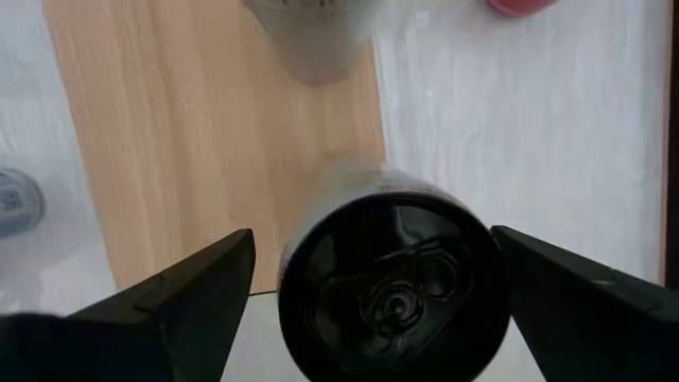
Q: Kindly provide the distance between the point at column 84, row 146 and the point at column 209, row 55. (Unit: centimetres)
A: 10.0
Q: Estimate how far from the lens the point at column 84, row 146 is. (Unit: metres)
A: 0.219
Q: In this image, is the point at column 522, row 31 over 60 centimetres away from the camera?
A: No
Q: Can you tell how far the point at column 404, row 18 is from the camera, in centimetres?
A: 26.0
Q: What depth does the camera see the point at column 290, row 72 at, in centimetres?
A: 21.8
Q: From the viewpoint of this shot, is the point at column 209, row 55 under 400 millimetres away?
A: Yes
